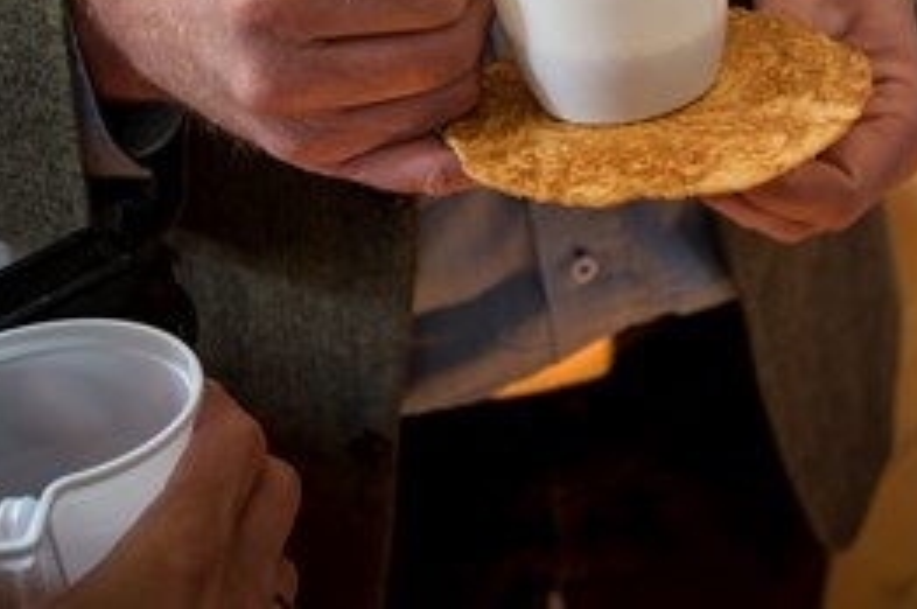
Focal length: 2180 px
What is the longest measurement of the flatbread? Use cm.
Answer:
12.3 centimetres
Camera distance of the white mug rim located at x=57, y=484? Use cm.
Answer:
54.2 centimetres
